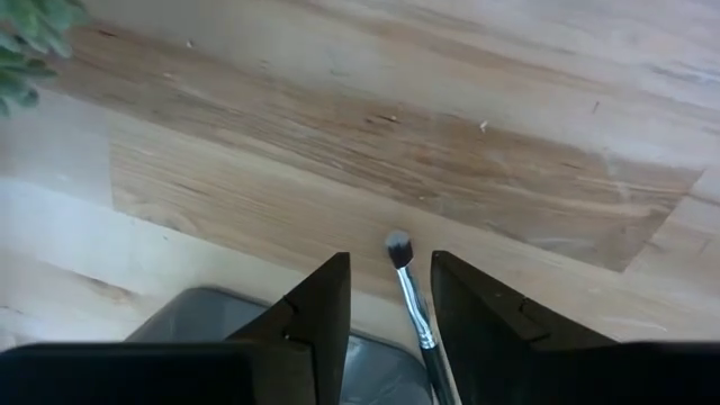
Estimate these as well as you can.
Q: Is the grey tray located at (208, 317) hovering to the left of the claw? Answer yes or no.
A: yes
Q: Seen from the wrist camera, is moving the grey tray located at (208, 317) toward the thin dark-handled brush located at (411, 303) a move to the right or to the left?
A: right
